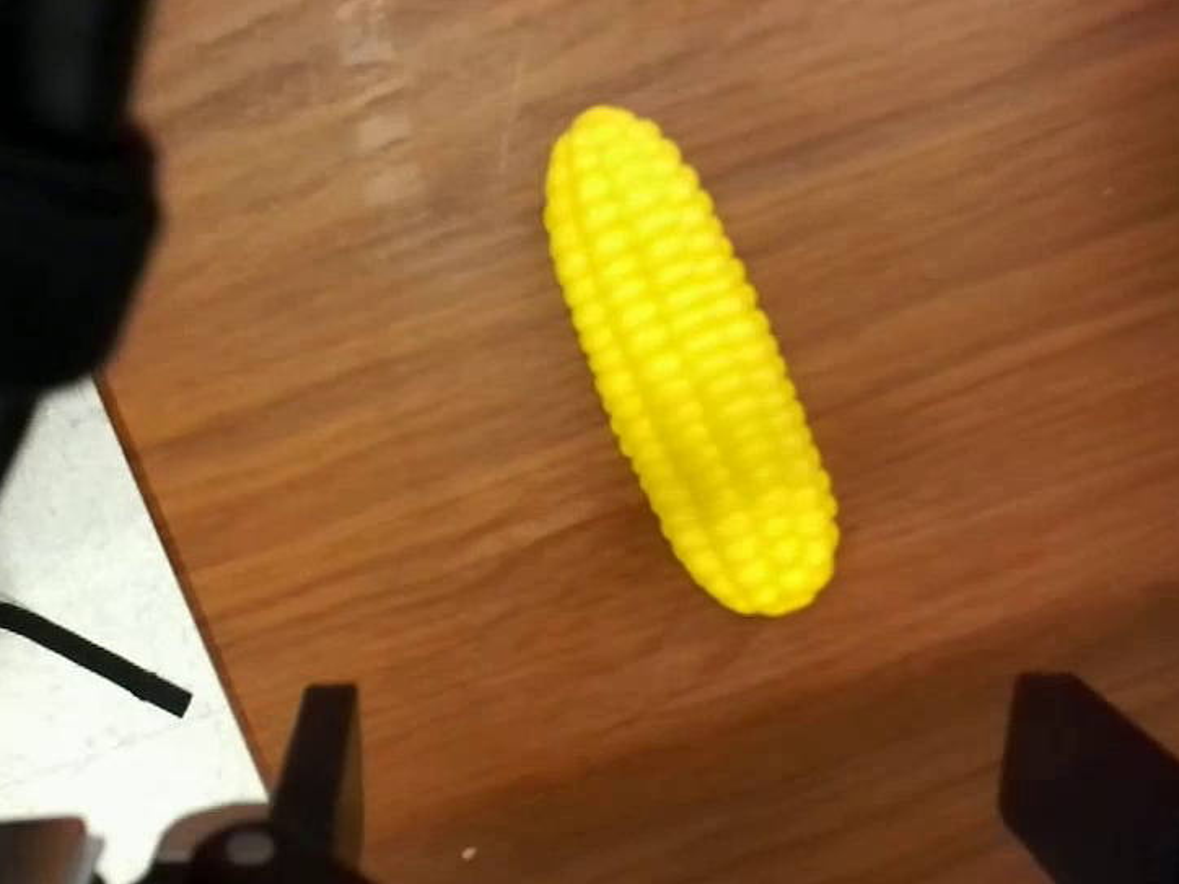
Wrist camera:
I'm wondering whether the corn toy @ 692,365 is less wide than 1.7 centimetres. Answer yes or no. no
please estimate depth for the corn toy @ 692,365 199 millimetres
